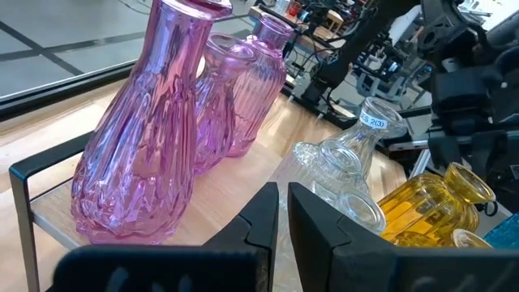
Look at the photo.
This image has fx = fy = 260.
Q: sideways offset the yellow vase near (427, 208) vs gripper
[a] right by 11.4 centimeters
[b] left by 11.4 centimeters
A: [a] right by 11.4 centimeters
Q: Quick sanity check: is the pink ribbed vase near (228, 53) closer than 30 centimeters to the end effector tips?
[a] Yes
[b] No
A: [a] Yes
Q: On the wrist camera, does the arm need to shift up or down to be pointed dead at the yellow vase near (427, 208)?
[a] up
[b] down
A: [b] down
Q: Teleop check — nudging the hand 10 centimeters forward, would it still be short of the yellow vase near (427, 208)?
[a] No
[b] Yes
A: [a] No
